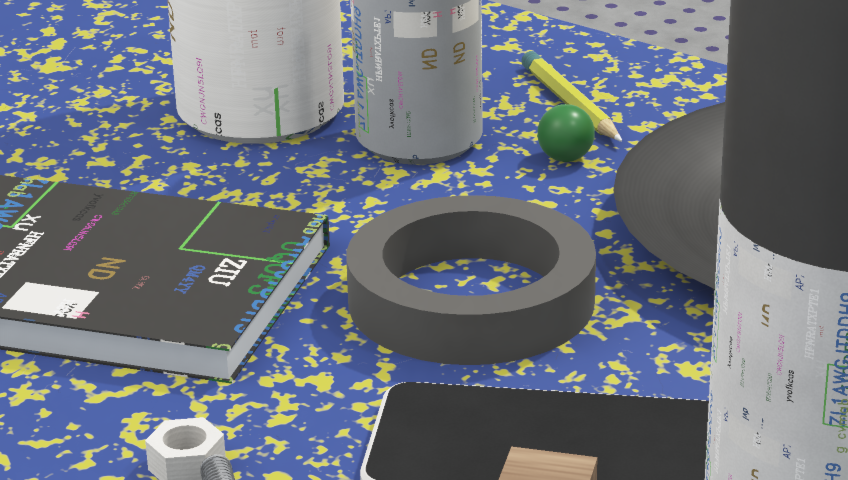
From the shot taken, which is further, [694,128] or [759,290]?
[694,128]

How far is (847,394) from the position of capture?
2.012ft

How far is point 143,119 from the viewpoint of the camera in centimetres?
106.8

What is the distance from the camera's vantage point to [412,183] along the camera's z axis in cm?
99.7

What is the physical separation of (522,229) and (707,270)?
85 mm

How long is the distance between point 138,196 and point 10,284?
0.093 m

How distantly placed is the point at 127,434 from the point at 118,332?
5.4cm

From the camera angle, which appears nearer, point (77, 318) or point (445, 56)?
point (77, 318)

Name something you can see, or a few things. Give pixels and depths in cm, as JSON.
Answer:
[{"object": "pencil", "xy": [568, 93], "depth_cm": 106.6}]

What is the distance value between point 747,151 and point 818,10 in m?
0.055

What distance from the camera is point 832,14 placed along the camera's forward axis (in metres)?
0.562

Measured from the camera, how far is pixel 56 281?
0.884 metres

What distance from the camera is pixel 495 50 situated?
3.738ft

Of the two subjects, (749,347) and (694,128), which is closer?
(749,347)

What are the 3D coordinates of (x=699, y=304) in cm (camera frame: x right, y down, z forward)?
(11.9, 2.8, 88.9)

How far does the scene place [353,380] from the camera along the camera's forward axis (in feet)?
2.756

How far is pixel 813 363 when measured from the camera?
61.2 cm

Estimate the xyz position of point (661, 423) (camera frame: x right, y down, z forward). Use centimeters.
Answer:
(9.1, 7.1, 79.3)
